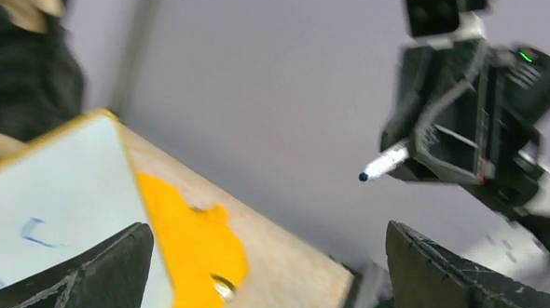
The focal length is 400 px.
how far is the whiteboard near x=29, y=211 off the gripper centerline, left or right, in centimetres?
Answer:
left 19.6 centimetres
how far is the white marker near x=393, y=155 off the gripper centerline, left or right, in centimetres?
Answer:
right 6.8 centimetres
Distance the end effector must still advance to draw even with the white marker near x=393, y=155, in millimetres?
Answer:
68 millimetres
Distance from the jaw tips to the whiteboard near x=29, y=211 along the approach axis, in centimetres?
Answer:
10.9 centimetres
